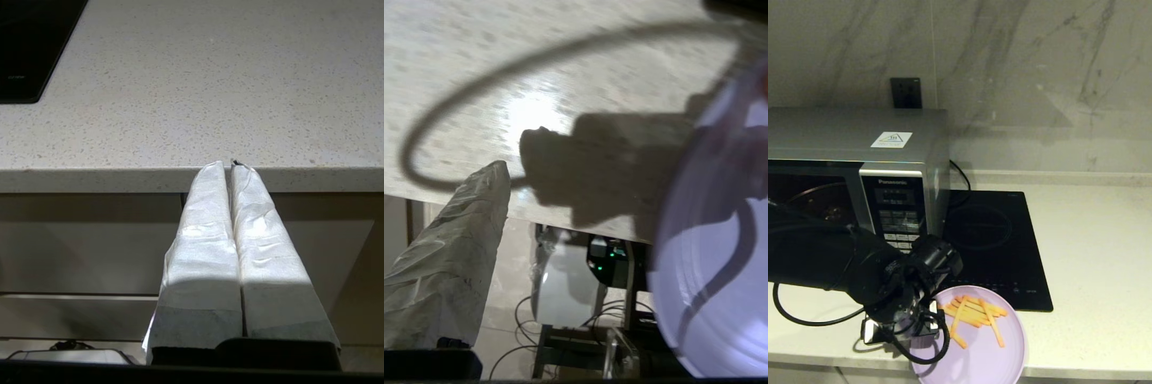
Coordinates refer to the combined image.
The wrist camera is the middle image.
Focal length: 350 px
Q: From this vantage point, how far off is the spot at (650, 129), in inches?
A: I'd say 5.5 inches.
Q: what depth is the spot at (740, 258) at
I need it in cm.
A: I'd estimate 14.7 centimetres.
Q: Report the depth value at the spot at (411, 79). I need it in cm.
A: The camera is 14.2 centimetres from the spot at (411, 79).
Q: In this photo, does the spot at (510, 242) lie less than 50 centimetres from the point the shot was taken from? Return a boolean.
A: false
